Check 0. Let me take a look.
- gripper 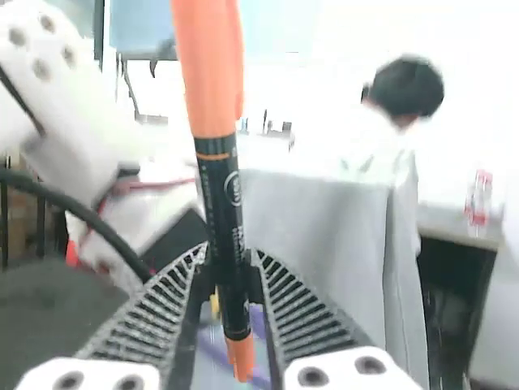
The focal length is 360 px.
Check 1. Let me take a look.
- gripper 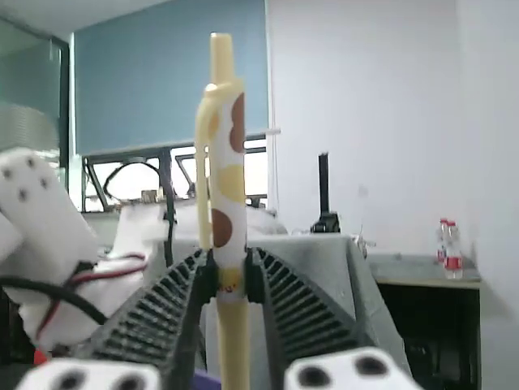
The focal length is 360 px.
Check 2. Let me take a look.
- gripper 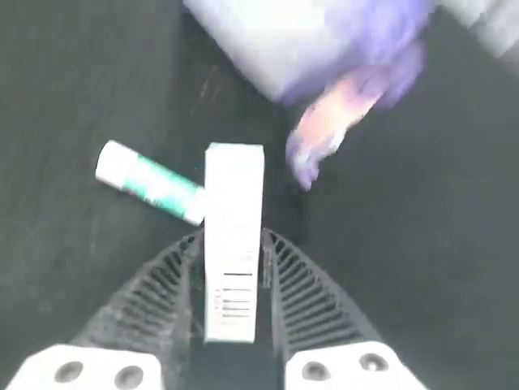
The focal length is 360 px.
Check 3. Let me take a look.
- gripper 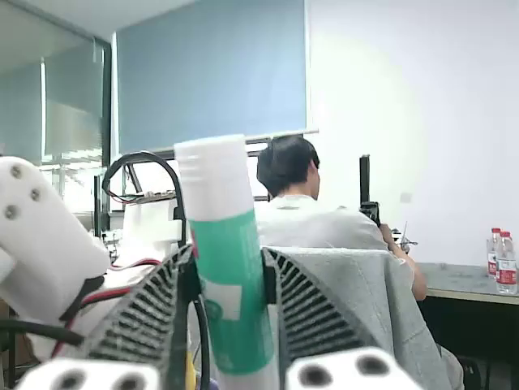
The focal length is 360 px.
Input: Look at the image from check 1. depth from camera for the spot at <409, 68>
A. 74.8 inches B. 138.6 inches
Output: A
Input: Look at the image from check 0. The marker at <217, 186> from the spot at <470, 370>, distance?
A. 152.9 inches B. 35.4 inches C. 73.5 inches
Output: C
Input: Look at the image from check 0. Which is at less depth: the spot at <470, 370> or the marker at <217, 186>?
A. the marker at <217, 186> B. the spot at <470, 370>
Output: A
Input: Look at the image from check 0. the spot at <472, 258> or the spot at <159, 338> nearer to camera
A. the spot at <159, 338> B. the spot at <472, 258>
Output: A
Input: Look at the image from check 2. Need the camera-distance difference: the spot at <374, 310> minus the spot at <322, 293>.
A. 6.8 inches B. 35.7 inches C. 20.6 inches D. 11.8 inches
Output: A
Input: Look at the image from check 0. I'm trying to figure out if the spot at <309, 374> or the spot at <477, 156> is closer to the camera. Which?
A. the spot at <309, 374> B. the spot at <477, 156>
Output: A
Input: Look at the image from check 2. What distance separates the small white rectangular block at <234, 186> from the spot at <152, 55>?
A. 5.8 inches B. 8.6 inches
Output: B
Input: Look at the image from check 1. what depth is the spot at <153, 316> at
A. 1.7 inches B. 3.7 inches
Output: B
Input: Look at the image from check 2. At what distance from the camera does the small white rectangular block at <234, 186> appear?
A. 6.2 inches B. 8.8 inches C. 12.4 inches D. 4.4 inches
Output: D
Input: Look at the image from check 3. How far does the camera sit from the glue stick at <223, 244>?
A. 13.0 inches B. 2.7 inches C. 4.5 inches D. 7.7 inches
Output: C
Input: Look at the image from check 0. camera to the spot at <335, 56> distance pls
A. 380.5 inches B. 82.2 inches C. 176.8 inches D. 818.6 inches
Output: B
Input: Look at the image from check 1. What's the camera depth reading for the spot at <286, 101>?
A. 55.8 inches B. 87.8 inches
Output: B
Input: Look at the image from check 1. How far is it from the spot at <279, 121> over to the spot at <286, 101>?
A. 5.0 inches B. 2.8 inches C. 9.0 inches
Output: A
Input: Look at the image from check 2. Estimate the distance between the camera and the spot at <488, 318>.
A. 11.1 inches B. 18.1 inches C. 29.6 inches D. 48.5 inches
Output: A
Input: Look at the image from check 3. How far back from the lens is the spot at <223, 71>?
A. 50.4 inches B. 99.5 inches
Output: B
